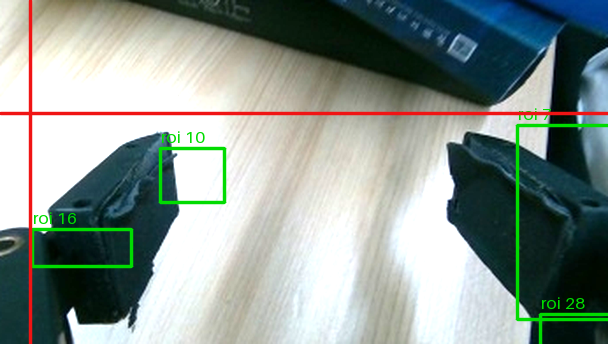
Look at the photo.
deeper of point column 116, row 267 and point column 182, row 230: point column 182, row 230
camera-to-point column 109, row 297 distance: 2.8 inches
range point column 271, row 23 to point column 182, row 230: 3.4 inches
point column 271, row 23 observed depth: 5.9 inches
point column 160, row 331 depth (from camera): 4.5 inches
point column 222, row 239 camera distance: 5.0 inches
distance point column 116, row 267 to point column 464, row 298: 4.1 inches
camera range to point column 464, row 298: 4.9 inches
